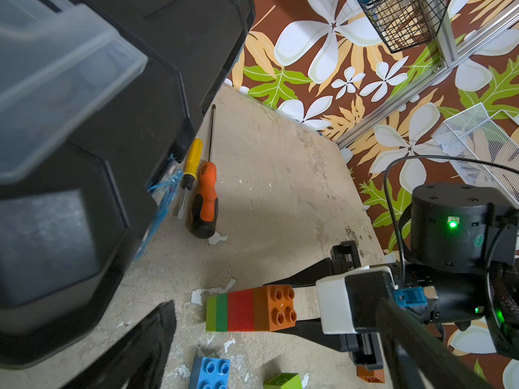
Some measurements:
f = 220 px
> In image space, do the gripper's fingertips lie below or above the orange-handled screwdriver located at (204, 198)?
below
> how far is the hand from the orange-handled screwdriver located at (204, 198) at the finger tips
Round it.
21 centimeters
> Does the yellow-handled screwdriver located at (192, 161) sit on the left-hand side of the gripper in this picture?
yes
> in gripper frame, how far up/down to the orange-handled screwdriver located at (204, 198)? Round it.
down 5 centimeters
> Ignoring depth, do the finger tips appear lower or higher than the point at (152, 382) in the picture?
higher
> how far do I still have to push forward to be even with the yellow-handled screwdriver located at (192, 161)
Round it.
23 centimeters
